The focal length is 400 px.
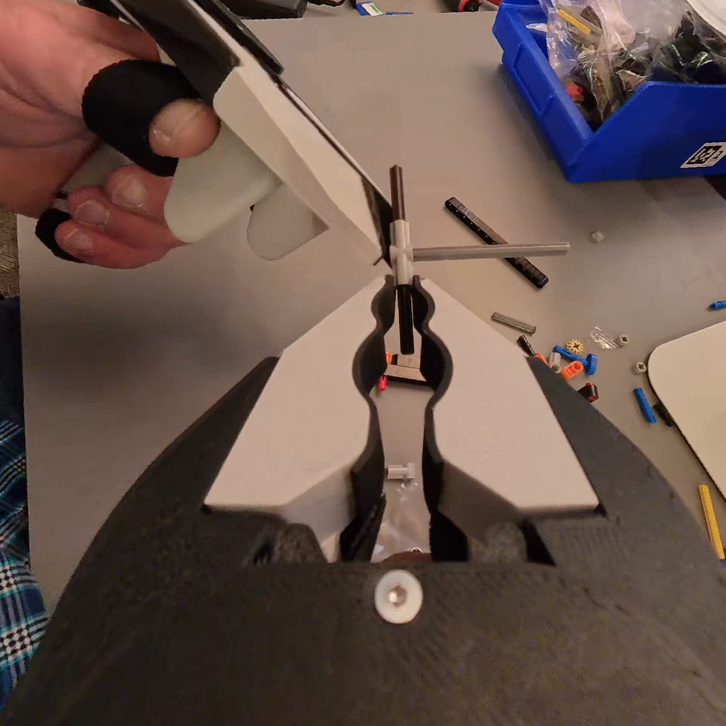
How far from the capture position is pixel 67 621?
0.059m

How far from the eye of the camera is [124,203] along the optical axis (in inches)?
6.52

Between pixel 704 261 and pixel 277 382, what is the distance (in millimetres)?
398

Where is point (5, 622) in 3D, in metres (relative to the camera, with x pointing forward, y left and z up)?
(0.189, 0.139, -0.099)

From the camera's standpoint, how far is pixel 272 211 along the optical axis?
0.172m

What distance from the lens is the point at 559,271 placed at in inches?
11.66

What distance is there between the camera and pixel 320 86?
0.352 m

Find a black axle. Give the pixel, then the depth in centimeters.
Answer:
(397, 197), 13.9 centimeters

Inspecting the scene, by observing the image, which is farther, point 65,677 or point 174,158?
point 174,158

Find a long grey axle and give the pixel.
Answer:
[489, 251]

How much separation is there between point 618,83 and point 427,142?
0.165m

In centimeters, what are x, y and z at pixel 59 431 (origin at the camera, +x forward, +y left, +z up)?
(23.1, 15.4, -3.1)

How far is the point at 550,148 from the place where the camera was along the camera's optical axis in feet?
1.145

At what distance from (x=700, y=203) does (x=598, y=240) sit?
13.8cm

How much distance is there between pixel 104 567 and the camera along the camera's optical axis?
0.063 metres

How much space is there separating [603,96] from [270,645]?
417 millimetres

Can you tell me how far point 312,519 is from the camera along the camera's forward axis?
7.1 centimetres

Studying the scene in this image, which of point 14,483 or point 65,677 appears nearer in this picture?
point 65,677

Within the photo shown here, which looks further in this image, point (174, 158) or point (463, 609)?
point (174, 158)

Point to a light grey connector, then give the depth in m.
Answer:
(401,249), 0.135 m

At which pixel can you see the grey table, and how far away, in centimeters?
(443,99), 36.2 centimeters
